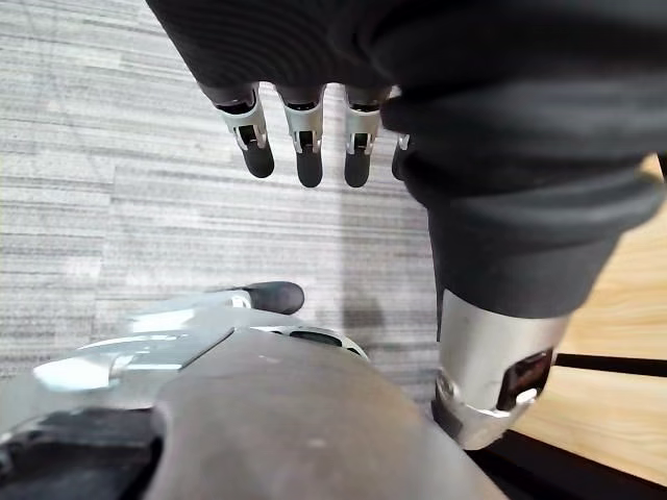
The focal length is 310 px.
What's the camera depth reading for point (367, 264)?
82.0 cm.

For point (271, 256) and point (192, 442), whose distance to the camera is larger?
Point (271, 256).

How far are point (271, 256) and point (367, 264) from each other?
24.7 cm.

